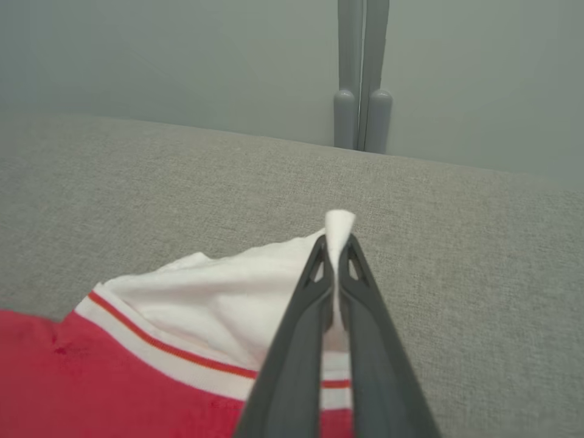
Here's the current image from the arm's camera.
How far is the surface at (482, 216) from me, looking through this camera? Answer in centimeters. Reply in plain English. The distance from the camera to the surface at (482, 216) is 19.0 cm.
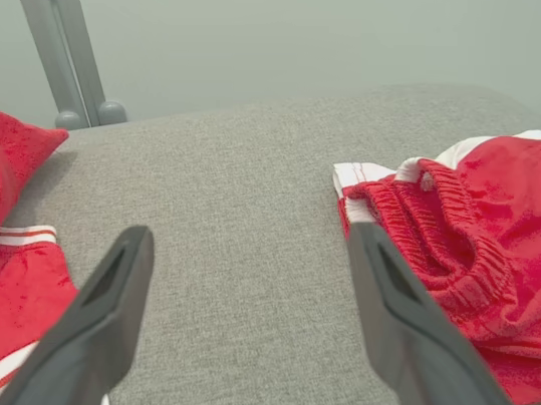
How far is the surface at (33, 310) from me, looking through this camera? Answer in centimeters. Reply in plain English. The distance from the camera to the surface at (33, 310) is 23.0 cm.
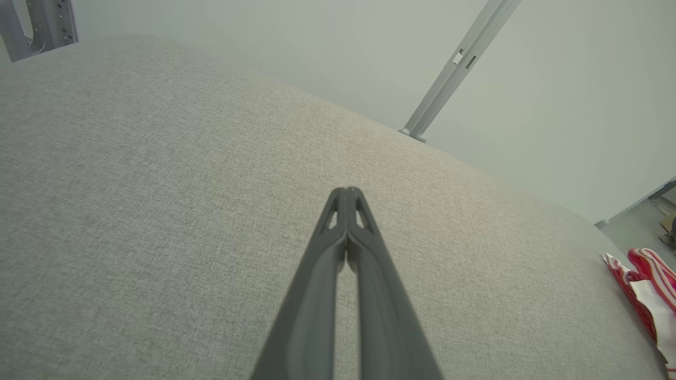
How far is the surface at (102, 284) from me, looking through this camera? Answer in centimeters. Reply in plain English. The distance from the camera to the surface at (102, 284) is 14.2 cm.
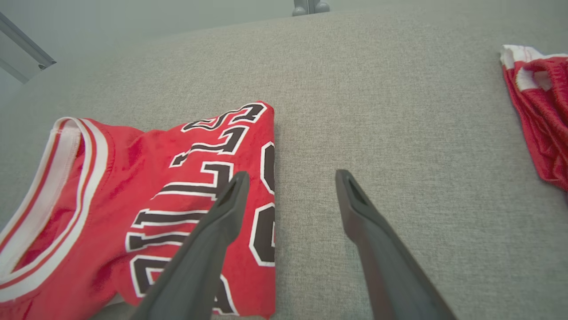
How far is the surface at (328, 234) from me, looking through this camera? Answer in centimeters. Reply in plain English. The distance from the camera to the surface at (328, 234) is 15.1 cm.
